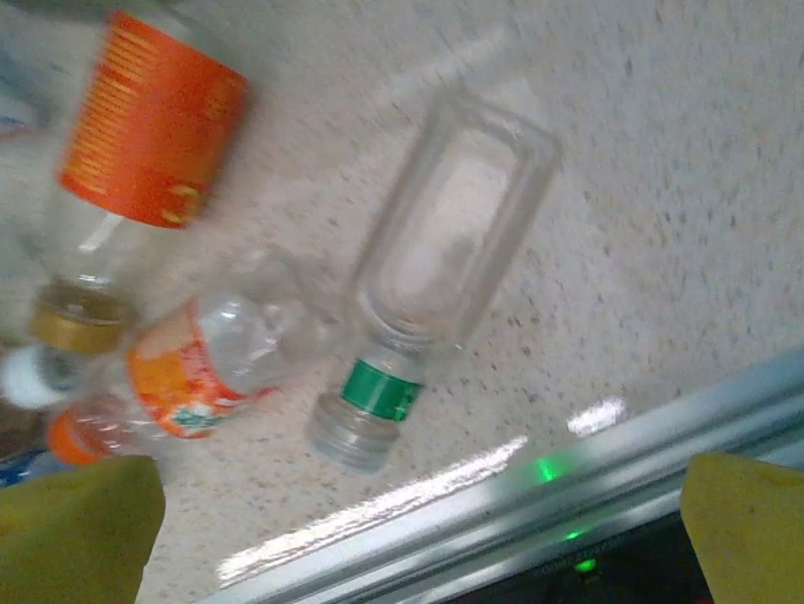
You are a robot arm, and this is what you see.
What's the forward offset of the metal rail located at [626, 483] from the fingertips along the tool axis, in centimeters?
12.2 cm
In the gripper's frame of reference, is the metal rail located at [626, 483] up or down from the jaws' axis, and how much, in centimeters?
down 13.0 cm
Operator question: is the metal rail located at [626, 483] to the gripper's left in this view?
no
